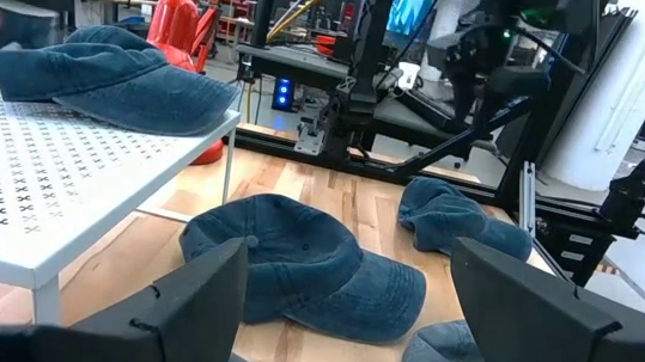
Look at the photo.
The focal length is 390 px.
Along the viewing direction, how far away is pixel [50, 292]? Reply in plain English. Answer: Its depth is about 17.6 cm.
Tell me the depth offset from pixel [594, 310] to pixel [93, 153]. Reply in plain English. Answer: by 20.2 cm
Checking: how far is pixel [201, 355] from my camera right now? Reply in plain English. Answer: 7.5 cm.
